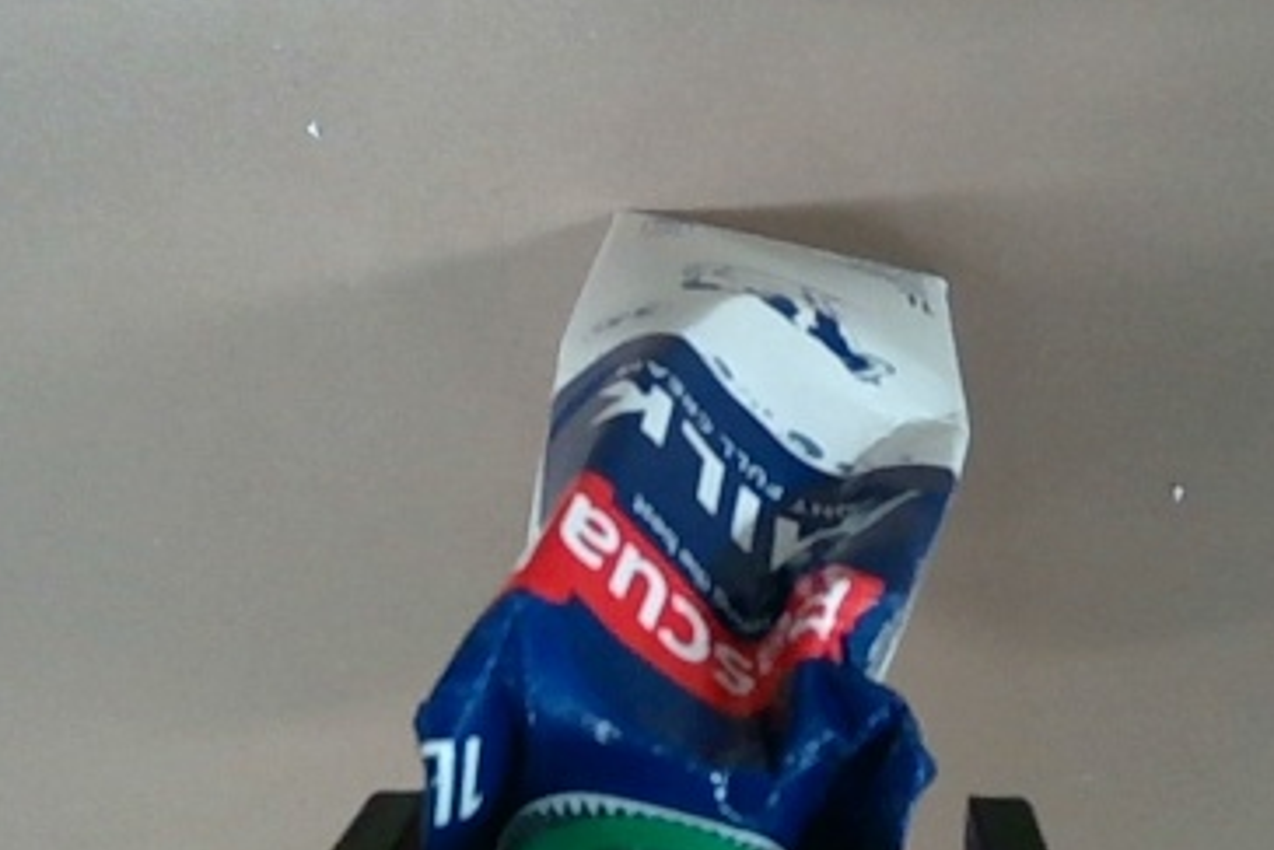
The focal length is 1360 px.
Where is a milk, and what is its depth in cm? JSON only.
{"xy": [733, 526], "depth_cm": 17.7}
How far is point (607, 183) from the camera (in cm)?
29.8
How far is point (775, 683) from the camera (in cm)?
15.0
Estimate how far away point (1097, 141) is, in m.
0.292
